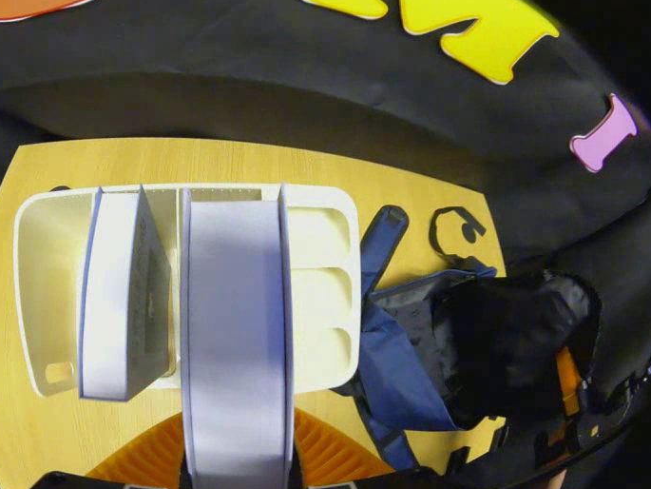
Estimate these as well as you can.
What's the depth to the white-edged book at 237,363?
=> Around 9.5 centimetres
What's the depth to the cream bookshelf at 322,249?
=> Around 31.2 centimetres
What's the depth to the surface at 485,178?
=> Around 67.5 centimetres
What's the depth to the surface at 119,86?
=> Around 30.8 centimetres
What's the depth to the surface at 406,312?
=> Around 47.9 centimetres
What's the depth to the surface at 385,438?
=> Around 43.5 centimetres
